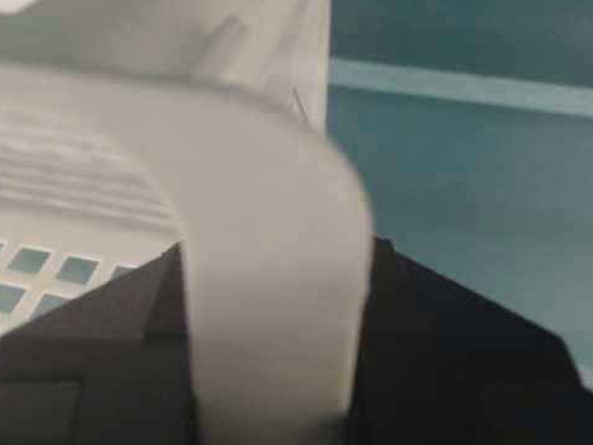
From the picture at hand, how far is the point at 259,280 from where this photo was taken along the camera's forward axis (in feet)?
0.282

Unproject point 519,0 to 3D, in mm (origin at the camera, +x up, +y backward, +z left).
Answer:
(81, -299, -82)

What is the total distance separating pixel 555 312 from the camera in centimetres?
39.2

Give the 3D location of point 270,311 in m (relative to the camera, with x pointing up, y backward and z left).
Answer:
(-0.010, -0.087, 0.003)

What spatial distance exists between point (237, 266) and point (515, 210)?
0.293 metres

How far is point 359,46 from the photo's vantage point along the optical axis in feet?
1.064

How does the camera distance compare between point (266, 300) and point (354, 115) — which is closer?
point (266, 300)

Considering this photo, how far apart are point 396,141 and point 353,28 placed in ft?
0.181

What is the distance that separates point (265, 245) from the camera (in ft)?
0.275

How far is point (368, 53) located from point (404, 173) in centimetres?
6.0

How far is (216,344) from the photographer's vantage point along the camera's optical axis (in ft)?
0.295

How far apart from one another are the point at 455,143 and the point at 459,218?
4.1 centimetres

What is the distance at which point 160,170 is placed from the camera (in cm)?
8.1

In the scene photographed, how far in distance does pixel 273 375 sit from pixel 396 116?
0.859 ft

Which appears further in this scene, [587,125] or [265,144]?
[587,125]

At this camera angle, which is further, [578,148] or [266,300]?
[578,148]

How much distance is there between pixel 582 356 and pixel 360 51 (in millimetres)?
196

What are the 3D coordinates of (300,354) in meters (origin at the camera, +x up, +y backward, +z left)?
(-0.015, -0.090, 0.000)

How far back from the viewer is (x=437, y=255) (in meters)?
0.385

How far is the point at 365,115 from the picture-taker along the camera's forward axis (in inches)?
13.54

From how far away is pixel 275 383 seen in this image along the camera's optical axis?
9.1cm
